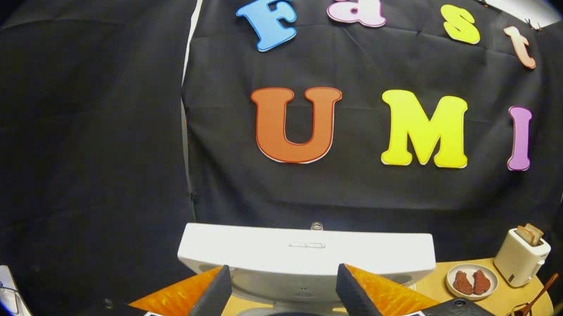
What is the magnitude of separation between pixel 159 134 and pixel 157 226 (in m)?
0.403

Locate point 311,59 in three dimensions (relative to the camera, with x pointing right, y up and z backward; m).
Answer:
(0.106, 0.417, -0.758)

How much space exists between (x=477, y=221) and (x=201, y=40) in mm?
1422

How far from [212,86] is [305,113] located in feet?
1.315

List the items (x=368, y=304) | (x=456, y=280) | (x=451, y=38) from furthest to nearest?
(x=451, y=38)
(x=456, y=280)
(x=368, y=304)

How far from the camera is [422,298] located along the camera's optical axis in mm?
75

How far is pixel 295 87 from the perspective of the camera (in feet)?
2.559

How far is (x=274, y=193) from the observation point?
31.44 inches

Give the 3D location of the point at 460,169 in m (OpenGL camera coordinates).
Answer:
(0.647, -0.033, -0.621)

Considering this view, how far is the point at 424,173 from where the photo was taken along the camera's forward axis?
67.3cm

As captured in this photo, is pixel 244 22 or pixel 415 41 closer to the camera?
pixel 415 41

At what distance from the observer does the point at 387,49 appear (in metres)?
0.677

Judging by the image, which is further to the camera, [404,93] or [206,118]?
[206,118]

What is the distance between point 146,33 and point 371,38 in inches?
33.90

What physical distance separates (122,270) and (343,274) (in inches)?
33.91

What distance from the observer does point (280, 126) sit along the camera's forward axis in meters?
0.800

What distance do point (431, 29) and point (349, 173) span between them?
0.772 m

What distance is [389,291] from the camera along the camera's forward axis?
90 mm

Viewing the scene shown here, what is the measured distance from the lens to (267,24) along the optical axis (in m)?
0.769

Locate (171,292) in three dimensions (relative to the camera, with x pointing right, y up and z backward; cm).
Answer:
(-6.2, -8.2, -9.1)

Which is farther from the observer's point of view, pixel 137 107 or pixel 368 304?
pixel 137 107

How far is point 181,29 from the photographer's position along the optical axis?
76.3 centimetres

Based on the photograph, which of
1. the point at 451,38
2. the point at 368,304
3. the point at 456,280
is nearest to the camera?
the point at 368,304
